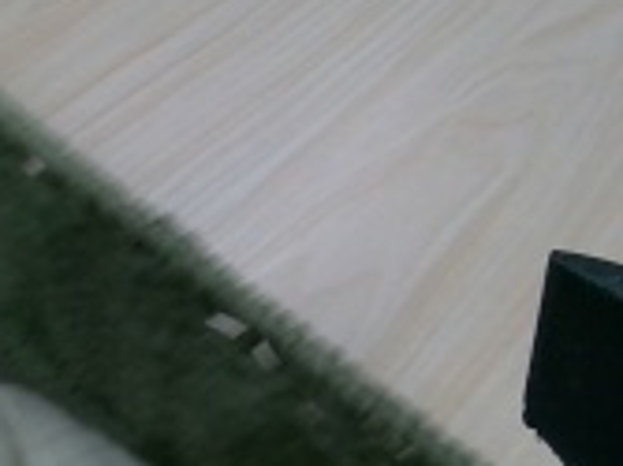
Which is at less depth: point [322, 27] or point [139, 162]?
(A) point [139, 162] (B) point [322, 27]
A
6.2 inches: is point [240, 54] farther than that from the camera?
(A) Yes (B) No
A
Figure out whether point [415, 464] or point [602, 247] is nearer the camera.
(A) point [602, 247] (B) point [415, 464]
B
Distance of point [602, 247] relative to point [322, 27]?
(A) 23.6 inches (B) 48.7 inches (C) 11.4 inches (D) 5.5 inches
D
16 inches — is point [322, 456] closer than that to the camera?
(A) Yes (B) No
A
